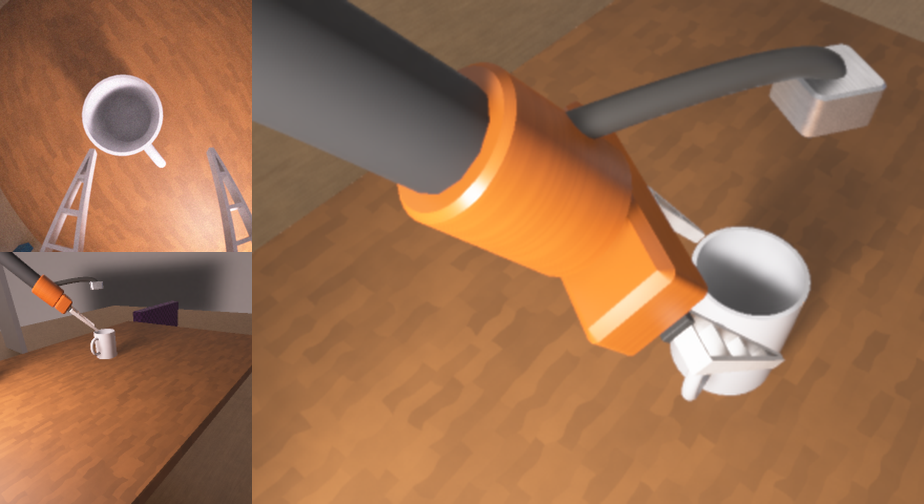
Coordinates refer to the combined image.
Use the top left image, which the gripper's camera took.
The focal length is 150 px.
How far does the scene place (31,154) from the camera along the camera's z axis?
0.805ft

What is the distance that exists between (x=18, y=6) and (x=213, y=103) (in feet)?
1.710

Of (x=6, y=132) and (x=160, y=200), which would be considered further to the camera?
(x=6, y=132)

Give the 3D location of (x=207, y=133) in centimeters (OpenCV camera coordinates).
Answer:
(13.1, 1.2, 22.3)

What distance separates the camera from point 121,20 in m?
0.231

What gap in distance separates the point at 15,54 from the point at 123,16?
0.240m

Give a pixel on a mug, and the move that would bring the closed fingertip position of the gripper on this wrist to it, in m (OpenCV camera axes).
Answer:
(124, 116), offset (-0.024, -0.034, 0.112)

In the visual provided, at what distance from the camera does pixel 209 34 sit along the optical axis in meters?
0.220

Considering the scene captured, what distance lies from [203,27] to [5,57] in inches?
16.49

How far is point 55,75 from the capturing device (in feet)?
0.788

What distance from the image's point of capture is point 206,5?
0.218m

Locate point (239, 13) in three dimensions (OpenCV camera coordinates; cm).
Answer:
(25.1, -25.9, 21.2)

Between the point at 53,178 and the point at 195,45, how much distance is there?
34.2cm

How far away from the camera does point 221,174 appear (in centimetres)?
9.1

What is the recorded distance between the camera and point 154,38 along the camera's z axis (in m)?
0.227

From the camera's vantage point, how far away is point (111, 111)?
23.0cm
